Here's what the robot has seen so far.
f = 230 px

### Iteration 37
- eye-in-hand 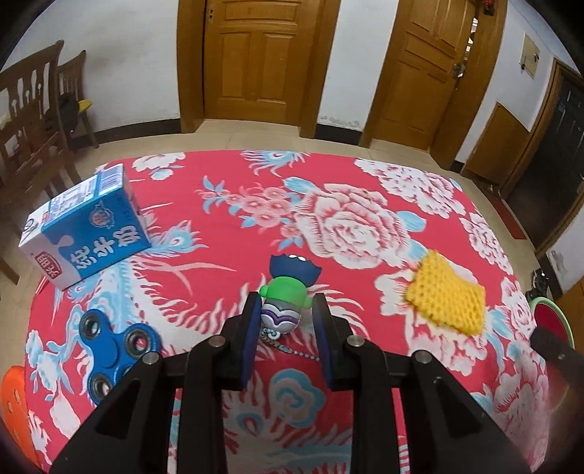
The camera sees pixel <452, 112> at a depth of 55.5 in.
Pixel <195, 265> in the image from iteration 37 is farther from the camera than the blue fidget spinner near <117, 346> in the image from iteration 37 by 2.3 in.

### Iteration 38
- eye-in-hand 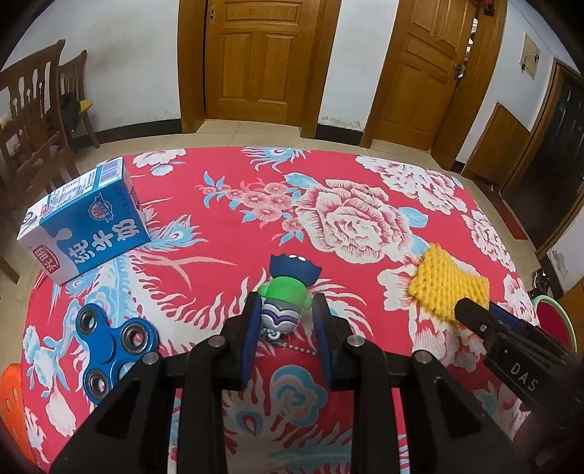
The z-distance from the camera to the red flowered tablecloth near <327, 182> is 9.1 in.
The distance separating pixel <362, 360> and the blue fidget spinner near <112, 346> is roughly 5.3 in.
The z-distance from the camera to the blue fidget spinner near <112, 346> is 3.5 in.
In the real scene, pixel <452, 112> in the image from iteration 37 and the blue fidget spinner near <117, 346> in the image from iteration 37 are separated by 93.2 in, point to point.
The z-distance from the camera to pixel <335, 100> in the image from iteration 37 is 51.0 in.
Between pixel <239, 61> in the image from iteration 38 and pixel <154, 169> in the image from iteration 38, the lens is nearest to pixel <154, 169> in the image from iteration 38.
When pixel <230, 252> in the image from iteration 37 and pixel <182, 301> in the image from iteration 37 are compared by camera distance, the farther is pixel <230, 252> in the image from iteration 37.
